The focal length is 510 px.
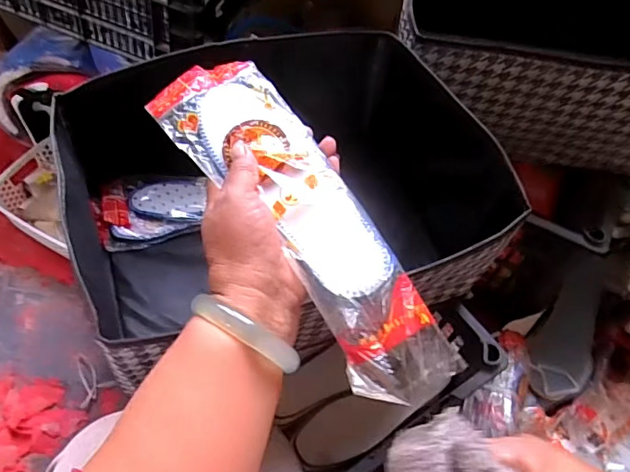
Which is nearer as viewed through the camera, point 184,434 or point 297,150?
point 184,434

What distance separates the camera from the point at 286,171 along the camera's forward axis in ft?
1.16

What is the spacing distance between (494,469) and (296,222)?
0.18 metres

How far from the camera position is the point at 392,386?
286 mm

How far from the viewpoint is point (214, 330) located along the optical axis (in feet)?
0.94

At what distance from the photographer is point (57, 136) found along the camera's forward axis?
491 mm

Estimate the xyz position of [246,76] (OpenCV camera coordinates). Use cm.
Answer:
(-5.3, -12.3, 38.9)

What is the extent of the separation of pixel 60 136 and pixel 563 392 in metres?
0.80

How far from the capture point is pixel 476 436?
269 mm

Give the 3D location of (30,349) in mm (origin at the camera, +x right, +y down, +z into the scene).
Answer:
(-475, 191, 819)

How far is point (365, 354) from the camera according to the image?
0.30 meters

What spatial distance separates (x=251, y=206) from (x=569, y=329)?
0.75 meters

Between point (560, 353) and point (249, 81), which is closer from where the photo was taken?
point (249, 81)

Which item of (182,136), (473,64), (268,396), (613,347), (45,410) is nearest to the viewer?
(268,396)

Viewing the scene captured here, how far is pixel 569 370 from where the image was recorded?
0.87m

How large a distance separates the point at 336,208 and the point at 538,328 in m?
0.67

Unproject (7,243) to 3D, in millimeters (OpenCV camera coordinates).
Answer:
(-585, 15, 928)

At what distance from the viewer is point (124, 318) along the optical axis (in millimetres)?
579

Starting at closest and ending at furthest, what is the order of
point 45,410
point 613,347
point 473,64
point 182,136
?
point 182,136, point 473,64, point 45,410, point 613,347

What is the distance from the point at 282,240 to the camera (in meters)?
0.33

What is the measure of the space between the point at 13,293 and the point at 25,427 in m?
0.24

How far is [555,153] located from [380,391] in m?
0.59

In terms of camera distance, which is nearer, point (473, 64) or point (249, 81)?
point (249, 81)
